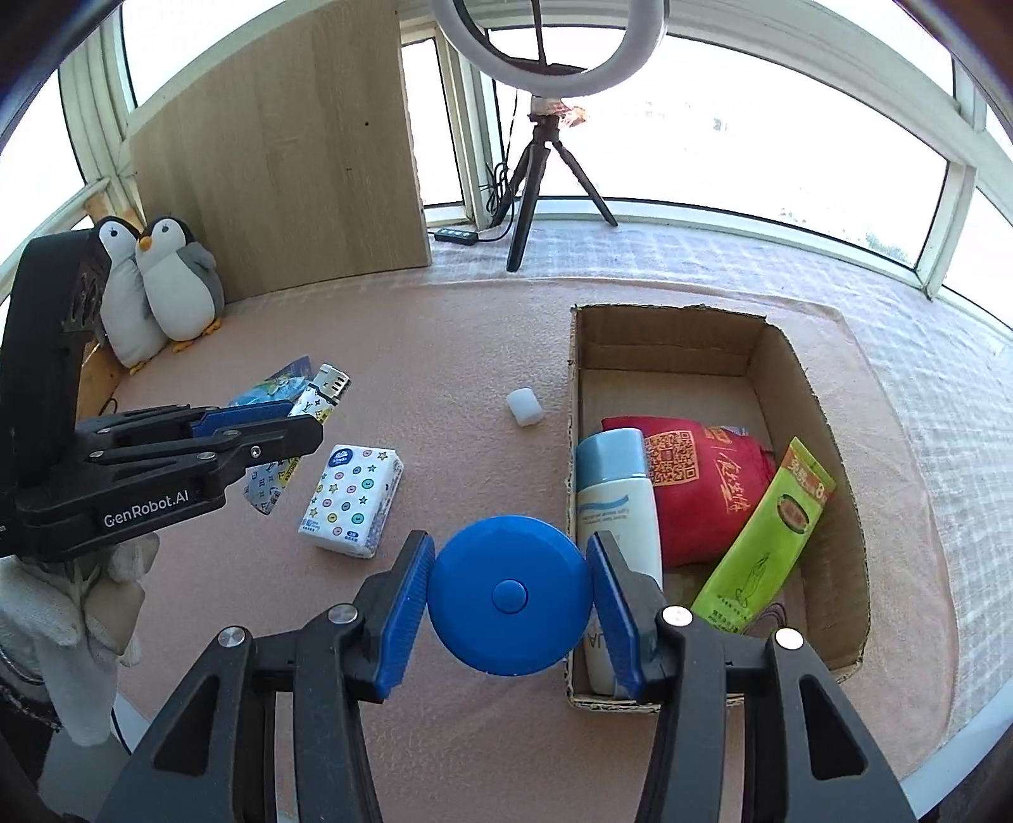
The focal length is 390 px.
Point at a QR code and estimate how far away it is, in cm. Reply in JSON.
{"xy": [670, 449], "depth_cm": 21.5}
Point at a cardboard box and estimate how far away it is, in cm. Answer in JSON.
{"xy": [715, 367], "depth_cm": 29.7}
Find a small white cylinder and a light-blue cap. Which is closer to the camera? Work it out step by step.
Small white cylinder: pixel (522, 401), depth ≈ 30.0 cm
Light-blue cap: pixel (606, 455), depth ≈ 20.7 cm
Comparison: 20.7 < 30.0
Answer: light-blue cap
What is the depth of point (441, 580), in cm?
11.0
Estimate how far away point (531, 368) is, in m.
0.334
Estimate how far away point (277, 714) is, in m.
0.180
